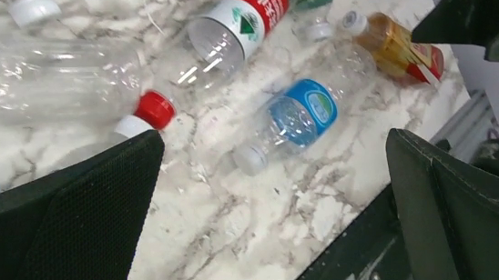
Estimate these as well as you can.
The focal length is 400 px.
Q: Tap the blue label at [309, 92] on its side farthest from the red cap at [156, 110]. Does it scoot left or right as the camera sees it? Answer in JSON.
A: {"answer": "left"}
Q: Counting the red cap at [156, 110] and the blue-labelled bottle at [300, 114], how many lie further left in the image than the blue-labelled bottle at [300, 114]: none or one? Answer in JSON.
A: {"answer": "one"}
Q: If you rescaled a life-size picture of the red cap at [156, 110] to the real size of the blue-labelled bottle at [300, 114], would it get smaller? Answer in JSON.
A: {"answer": "no"}
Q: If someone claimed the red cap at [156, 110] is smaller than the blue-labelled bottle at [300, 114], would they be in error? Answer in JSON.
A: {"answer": "no"}
